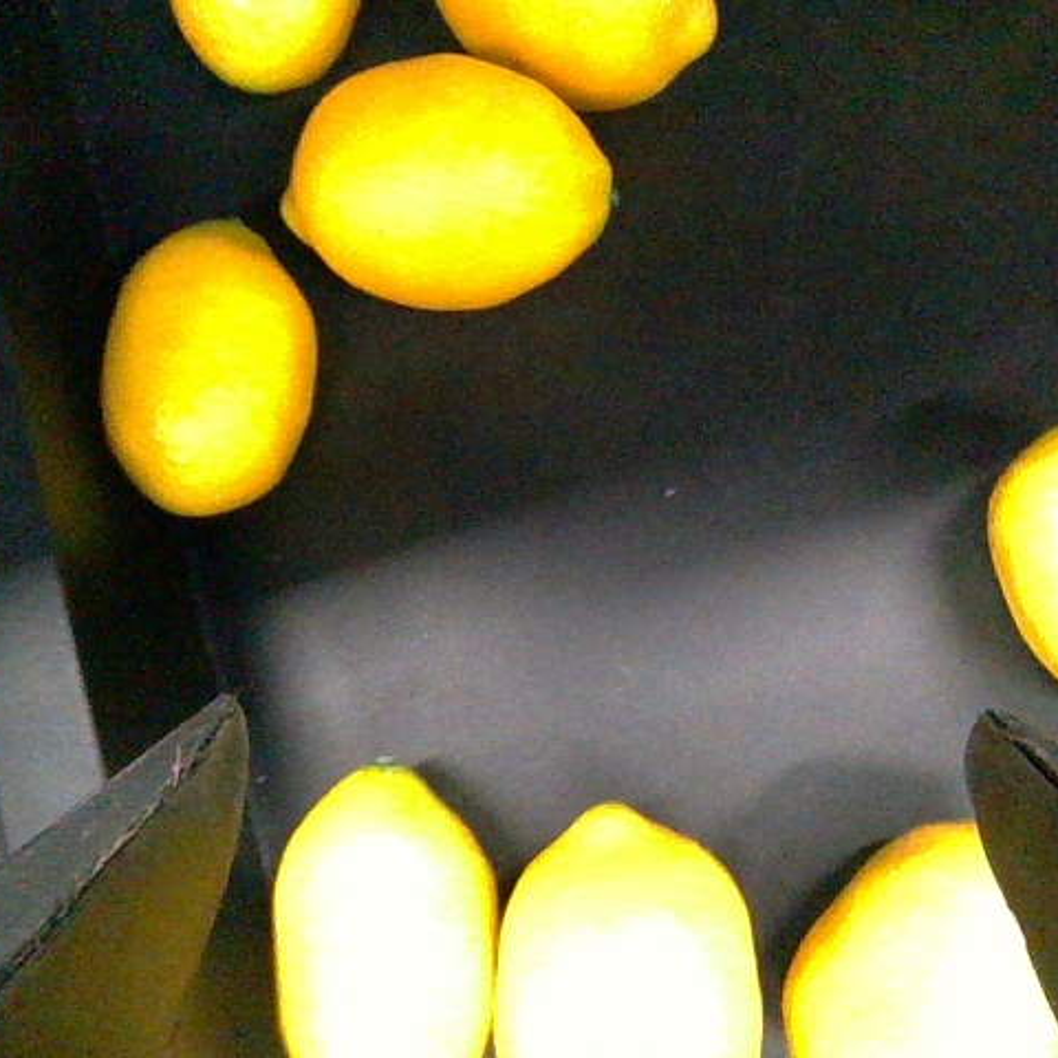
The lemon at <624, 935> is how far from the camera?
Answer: 0.190 m
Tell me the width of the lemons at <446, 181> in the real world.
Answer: 0.085 m
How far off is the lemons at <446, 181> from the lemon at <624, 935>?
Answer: 0.185 m
